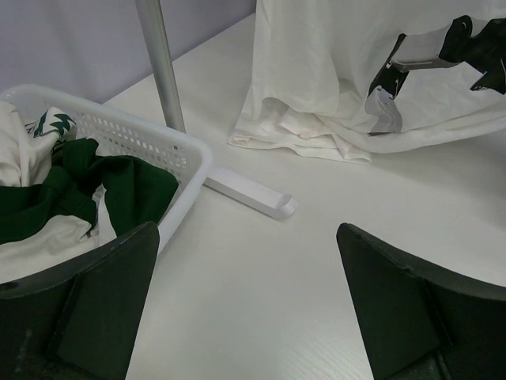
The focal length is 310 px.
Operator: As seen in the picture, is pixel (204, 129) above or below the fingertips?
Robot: above
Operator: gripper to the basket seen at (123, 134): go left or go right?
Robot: left
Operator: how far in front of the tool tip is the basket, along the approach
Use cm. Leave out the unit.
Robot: 24.0
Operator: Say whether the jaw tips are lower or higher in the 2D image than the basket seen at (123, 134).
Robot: lower
